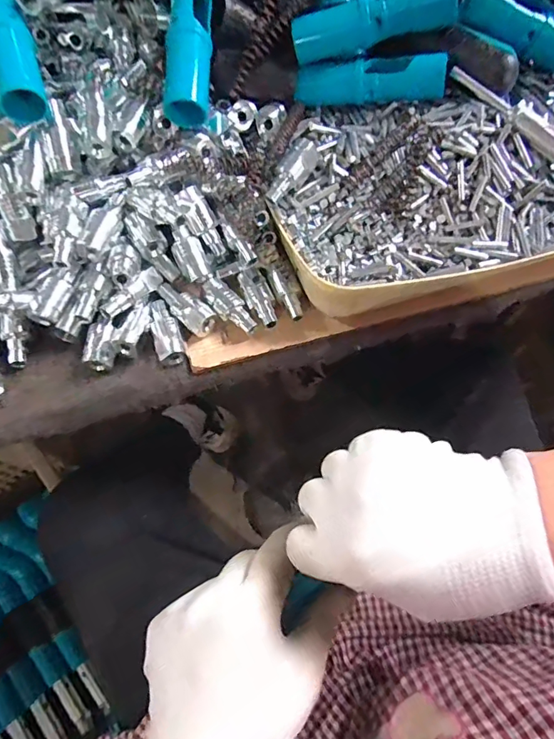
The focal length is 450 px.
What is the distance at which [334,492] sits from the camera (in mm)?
223

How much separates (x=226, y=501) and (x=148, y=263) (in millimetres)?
640

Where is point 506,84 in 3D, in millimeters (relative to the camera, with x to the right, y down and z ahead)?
(180, -222, 350)

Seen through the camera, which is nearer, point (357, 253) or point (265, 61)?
point (357, 253)

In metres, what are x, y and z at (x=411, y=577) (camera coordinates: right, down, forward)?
(0.058, 0.089, 0.190)

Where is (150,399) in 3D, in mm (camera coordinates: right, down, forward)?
(-97, 23, 357)

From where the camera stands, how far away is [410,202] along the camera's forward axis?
0.341 metres

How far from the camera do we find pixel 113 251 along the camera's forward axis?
0.341m

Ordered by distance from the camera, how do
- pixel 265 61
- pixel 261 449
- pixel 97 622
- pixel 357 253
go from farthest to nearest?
1. pixel 261 449
2. pixel 97 622
3. pixel 265 61
4. pixel 357 253

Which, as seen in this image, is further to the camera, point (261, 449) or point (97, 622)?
point (261, 449)

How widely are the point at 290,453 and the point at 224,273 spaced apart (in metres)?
0.617

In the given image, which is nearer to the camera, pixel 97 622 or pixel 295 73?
pixel 295 73

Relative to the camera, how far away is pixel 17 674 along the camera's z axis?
0.671 meters

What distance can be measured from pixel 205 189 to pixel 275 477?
658 mm

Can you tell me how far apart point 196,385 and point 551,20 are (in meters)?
0.406

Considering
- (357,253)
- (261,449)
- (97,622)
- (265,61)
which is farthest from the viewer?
(261,449)

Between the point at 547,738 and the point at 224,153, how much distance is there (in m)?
0.401

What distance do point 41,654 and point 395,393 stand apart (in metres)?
0.651

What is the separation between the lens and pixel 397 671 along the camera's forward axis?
333 mm

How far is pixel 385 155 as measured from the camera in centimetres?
34.8

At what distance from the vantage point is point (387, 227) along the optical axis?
33.6 cm

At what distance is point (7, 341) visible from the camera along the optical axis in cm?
35.6

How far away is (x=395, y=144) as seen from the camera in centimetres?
35.0
